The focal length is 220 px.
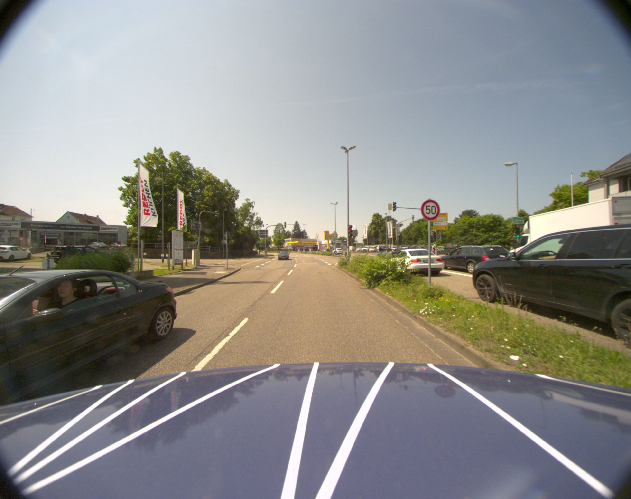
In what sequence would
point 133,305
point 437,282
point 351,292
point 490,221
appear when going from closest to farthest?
1. point 133,305
2. point 351,292
3. point 437,282
4. point 490,221

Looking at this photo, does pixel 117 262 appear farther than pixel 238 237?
No

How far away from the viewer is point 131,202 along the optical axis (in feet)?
132

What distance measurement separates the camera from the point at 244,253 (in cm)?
5194

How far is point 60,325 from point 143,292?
1.06 meters

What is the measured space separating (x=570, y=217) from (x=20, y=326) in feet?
58.4

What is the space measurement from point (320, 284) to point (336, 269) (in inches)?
281

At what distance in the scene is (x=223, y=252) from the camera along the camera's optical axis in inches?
1922

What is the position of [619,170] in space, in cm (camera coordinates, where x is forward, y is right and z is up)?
(1929, 2637, 706)

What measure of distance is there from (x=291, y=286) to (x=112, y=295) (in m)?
7.18

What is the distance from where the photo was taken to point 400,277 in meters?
7.47

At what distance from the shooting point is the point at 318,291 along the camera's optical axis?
8708mm

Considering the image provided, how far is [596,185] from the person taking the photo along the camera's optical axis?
2283 cm

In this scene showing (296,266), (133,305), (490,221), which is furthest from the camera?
(490,221)

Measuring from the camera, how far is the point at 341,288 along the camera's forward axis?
361 inches

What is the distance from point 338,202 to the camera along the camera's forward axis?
42.4 m

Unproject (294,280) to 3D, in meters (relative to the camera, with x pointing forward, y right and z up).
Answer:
(12.13, -1.21, -1.54)

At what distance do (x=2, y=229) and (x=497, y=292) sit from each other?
86.1m

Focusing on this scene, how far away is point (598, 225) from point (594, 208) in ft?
2.53

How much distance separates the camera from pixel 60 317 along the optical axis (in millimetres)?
2849

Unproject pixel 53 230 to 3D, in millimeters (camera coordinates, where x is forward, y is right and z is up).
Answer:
(53289, -63365, 5039)

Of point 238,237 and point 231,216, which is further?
point 238,237
